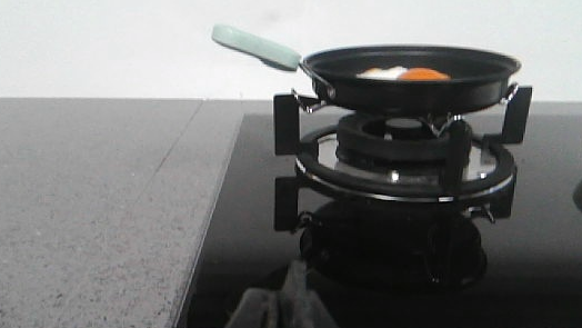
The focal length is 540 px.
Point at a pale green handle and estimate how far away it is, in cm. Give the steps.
Position in the image: (256, 45)
Endpoints: (212, 32), (299, 64)
Size in the image = sqrt((299 - 212)^2 + (64 - 32)^2) = 93 px
True size ≈ 6.2 cm
Depth = focal length * true size / size in the image = 540 * 6.2 / 93 = 36.0 cm
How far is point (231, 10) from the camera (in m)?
0.678
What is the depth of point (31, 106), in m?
0.682
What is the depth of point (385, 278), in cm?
29.8
